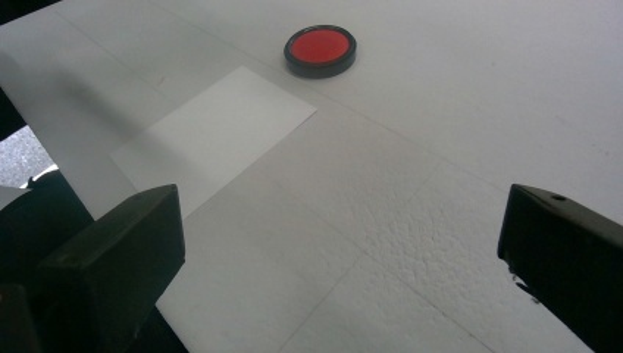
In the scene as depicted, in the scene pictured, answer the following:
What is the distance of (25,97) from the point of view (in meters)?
0.327

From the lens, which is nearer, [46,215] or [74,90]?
[46,215]

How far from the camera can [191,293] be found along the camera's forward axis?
0.193 m

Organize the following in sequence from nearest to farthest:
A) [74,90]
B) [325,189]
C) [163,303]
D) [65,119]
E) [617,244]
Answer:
[617,244], [163,303], [325,189], [65,119], [74,90]

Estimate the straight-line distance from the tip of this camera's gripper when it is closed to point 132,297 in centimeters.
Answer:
6.9

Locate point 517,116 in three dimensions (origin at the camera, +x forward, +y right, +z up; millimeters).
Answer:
(243, 159, 45)

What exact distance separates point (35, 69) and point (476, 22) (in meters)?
0.476

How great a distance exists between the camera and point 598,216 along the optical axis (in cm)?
7.1

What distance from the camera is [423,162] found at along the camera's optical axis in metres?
0.229

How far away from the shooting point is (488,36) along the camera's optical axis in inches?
11.94

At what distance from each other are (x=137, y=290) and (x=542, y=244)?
92 mm

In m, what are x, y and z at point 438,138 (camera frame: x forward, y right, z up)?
(0.239, 0.096, 0.028)

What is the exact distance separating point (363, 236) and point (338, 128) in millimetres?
94

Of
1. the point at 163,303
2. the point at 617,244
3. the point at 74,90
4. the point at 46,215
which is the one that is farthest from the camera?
the point at 74,90

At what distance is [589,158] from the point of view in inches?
8.49

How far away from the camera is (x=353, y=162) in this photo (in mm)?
236

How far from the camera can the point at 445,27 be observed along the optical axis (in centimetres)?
31.9

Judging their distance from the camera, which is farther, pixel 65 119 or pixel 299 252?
pixel 65 119

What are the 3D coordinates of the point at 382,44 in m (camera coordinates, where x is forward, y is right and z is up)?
(0.313, 0.071, 0.129)

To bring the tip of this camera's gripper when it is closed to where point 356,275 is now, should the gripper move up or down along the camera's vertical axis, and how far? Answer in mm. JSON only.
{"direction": "down", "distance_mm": 53}

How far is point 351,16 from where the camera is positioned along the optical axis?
348 mm

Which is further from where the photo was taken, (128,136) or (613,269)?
(128,136)

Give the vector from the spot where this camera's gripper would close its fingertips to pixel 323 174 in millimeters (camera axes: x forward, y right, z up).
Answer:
(120, 1, 8)

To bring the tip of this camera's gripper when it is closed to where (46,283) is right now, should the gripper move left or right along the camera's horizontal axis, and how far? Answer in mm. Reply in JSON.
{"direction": "left", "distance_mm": 50}

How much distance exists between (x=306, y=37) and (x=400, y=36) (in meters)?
0.094

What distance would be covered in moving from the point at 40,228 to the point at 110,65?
189mm

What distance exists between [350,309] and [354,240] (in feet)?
0.136
